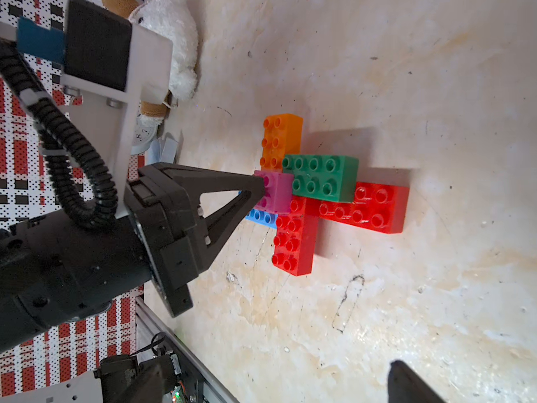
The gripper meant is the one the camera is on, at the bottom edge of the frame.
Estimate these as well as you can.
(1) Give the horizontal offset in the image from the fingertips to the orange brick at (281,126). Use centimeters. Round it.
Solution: About 1 centimeter right.
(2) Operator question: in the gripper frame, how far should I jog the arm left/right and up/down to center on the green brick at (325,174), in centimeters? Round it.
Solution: The in-plane displacement from the gripper axis to the green brick at (325,174) amounts to 4 centimeters right and 3 centimeters up.
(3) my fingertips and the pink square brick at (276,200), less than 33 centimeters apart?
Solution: Yes
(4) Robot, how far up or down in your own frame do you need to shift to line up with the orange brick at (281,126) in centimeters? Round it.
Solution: A correction of 5 centimeters up.
